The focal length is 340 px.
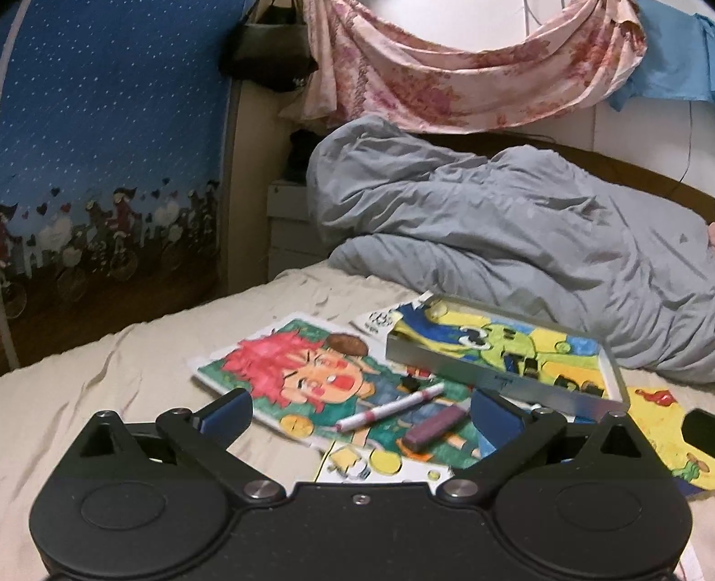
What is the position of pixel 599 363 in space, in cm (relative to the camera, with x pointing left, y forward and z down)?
(-42.1, 47.2, 12.1)

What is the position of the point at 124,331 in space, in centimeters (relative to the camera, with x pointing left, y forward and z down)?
(33.8, 40.6, 5.4)

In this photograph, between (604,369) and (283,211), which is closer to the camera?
(604,369)

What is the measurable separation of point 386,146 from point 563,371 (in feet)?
2.425

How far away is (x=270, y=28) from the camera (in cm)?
85.5

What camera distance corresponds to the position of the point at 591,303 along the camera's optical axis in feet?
1.742

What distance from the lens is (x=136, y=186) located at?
2.471 ft

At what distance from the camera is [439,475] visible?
0.841 ft

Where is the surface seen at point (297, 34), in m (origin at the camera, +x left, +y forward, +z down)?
(0.205, 0.897, -0.871)

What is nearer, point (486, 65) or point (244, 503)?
point (244, 503)

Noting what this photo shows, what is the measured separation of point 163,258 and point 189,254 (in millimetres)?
110

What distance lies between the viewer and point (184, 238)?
0.984 meters

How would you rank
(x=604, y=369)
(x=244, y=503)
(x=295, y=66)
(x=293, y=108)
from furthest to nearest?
(x=293, y=108) → (x=295, y=66) → (x=604, y=369) → (x=244, y=503)

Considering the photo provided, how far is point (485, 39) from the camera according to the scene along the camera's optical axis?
1.147m

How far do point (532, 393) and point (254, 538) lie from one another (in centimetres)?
40.5

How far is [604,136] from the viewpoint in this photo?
1.054m

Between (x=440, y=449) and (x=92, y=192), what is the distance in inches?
35.35

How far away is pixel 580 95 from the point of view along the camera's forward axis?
938 millimetres

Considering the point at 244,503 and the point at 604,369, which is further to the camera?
the point at 604,369

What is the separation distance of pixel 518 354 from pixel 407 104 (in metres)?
1.117

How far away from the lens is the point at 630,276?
538mm

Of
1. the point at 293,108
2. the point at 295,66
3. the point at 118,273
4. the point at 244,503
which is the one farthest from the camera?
the point at 293,108

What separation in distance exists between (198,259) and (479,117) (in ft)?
3.788
